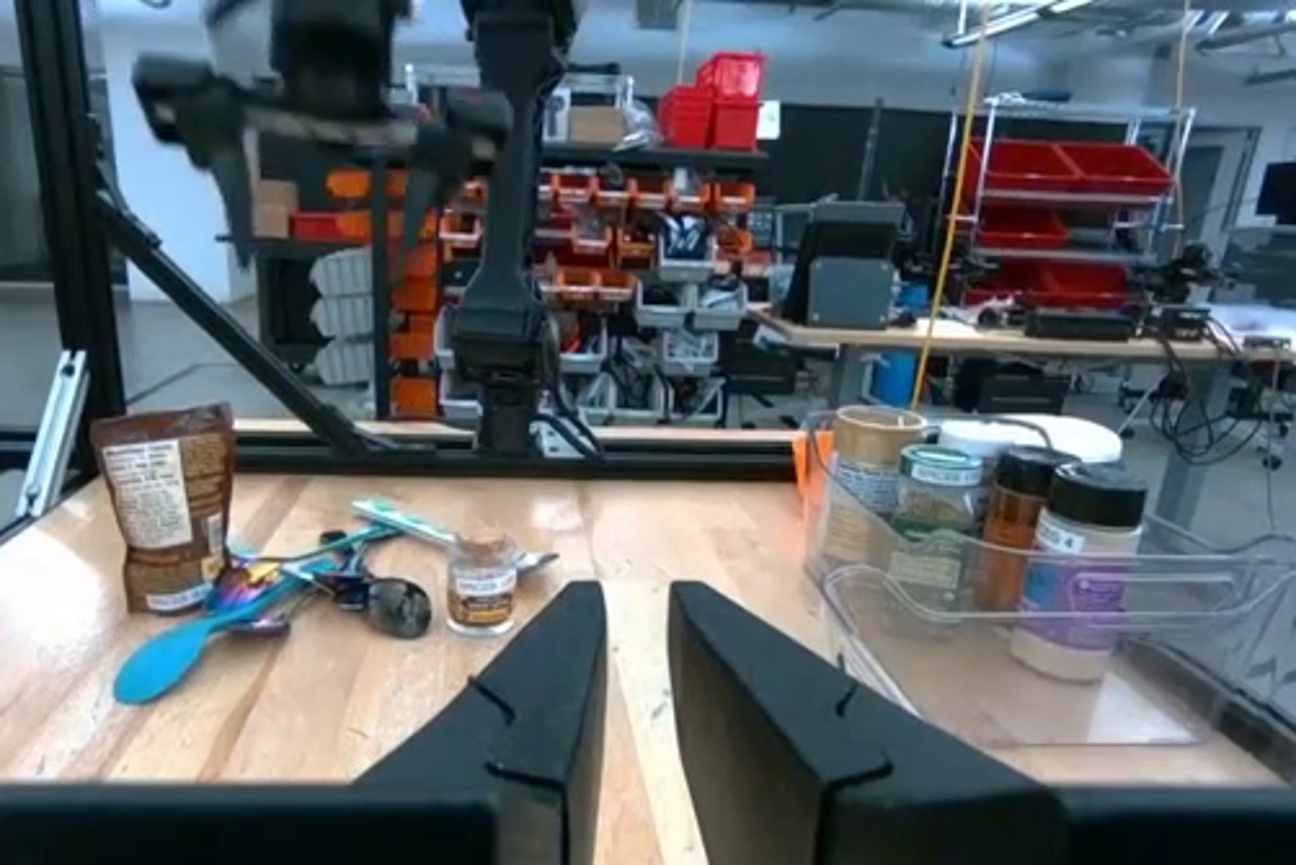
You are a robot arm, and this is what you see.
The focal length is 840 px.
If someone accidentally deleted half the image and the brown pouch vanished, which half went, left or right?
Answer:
left
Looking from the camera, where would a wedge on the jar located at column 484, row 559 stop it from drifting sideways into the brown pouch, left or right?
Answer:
left
